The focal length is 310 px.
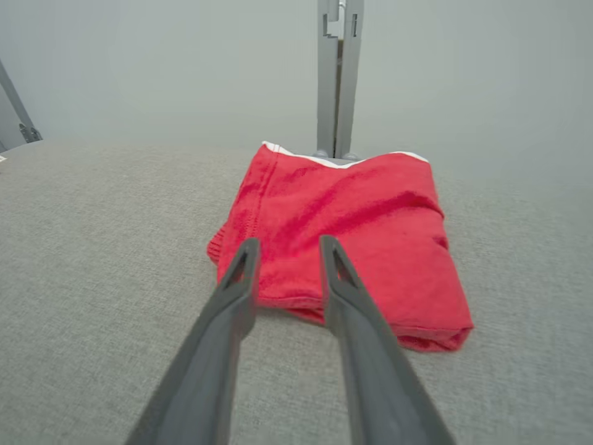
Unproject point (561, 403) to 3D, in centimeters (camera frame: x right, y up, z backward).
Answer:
(13.7, -9.4, -15.9)

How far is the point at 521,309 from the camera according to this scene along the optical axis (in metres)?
0.203

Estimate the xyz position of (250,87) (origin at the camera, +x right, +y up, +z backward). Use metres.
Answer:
(-0.099, 0.293, -0.658)

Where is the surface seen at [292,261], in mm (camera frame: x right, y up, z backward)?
(-2, -26, -203)

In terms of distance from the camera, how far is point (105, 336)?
190mm

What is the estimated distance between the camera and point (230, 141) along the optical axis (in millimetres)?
755

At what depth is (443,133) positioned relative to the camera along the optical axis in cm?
60.3

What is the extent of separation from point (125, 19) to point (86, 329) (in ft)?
2.403

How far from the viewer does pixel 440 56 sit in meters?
0.529

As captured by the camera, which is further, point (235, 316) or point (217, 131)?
point (217, 131)

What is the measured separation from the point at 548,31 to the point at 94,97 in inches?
39.33

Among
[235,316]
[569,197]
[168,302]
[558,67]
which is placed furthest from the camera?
[558,67]

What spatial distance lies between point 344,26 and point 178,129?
1.546 ft

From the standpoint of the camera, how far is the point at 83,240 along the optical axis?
10.33 inches

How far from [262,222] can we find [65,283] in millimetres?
163

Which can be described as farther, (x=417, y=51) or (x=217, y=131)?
(x=217, y=131)

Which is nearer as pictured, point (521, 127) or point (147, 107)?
point (521, 127)

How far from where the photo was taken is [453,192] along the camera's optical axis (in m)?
0.315

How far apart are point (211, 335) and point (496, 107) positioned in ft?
2.133

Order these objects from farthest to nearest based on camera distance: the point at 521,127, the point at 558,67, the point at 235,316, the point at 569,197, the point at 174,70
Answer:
the point at 174,70, the point at 521,127, the point at 558,67, the point at 569,197, the point at 235,316

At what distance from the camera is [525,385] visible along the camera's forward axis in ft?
0.547

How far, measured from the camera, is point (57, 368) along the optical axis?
0.576 ft

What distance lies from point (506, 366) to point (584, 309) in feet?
0.263
